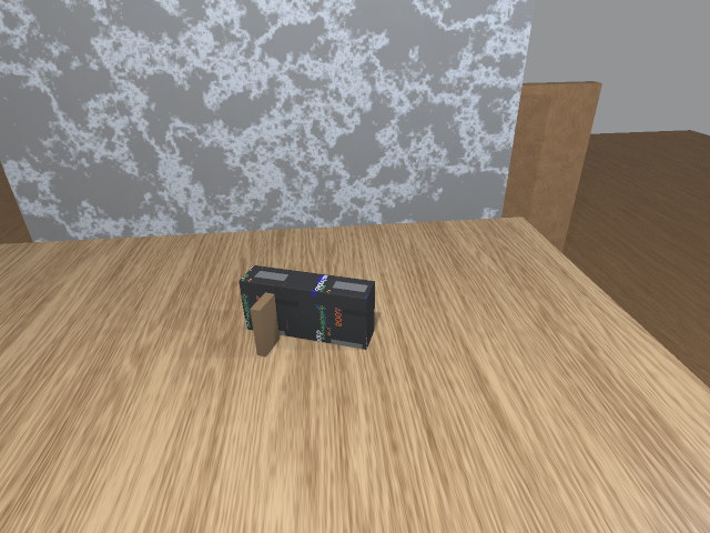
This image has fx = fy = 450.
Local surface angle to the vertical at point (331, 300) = 1 degree
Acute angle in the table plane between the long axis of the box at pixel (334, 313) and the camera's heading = 74 degrees
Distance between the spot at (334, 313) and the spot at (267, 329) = 8.7cm
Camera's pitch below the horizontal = 29 degrees
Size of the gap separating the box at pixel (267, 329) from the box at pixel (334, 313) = 0.8cm
